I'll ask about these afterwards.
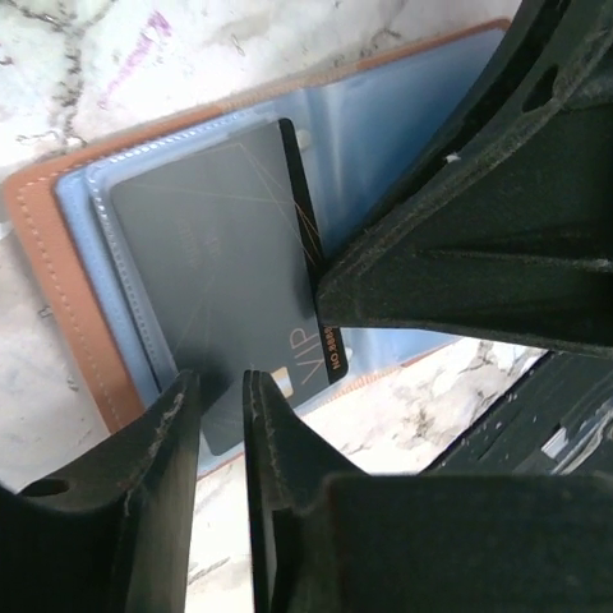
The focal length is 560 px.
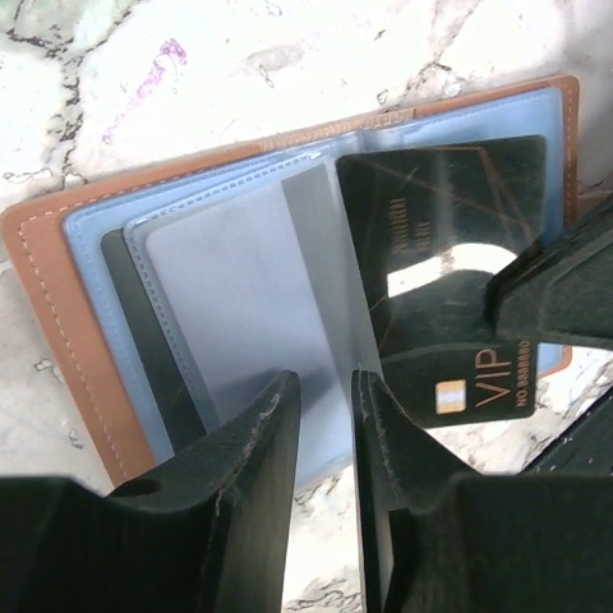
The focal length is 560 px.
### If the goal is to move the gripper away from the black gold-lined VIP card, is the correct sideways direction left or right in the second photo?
left

